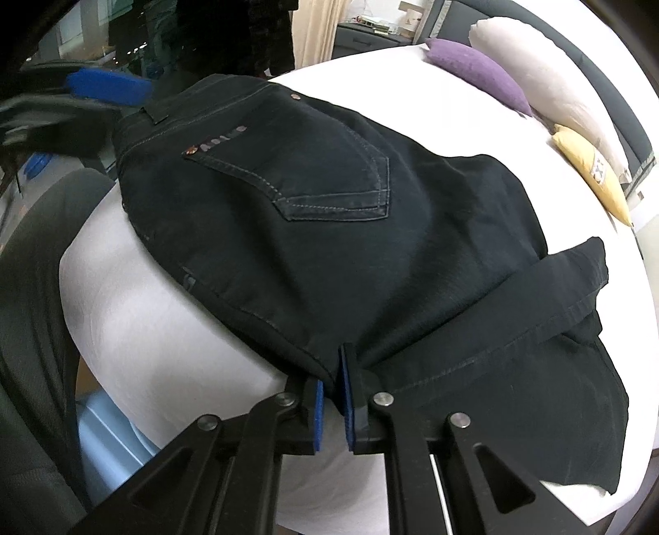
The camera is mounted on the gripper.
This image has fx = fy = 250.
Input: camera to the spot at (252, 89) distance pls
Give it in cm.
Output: 19.9 cm
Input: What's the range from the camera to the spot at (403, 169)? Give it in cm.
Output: 17.7 cm
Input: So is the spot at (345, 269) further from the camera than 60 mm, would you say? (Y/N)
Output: Y
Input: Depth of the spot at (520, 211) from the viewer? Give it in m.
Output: 0.172 m
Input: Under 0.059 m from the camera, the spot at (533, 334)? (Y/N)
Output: N
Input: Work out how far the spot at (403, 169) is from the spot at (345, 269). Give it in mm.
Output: 100 mm
